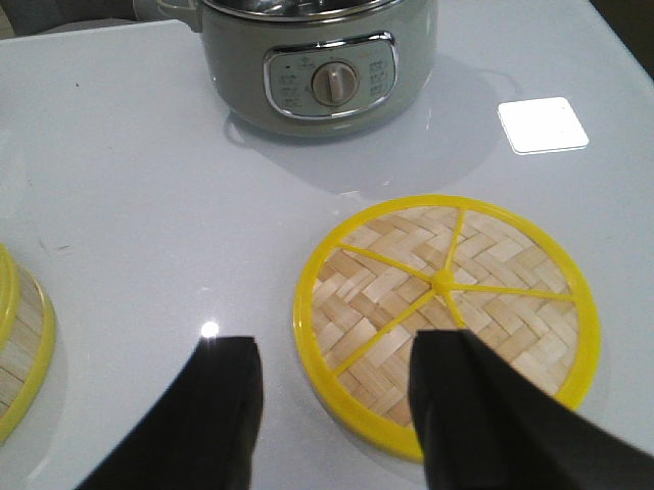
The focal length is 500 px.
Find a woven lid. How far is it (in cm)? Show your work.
Position in the image: (421, 262)
Opposite edges: (304, 364), (580, 270)
Size in pixels = sqrt((580 - 304)**2 + (364 - 270)**2) = 292 px
Physical size ~ 22.1 cm
Depth = focal length * physical size / size in pixels = 500 * 22.1 / 292 = 37.8 cm
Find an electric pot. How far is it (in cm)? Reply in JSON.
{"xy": [300, 66], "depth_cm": 43.7}
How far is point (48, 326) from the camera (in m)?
0.403
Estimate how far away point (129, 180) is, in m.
0.519
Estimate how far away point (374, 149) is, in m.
0.520
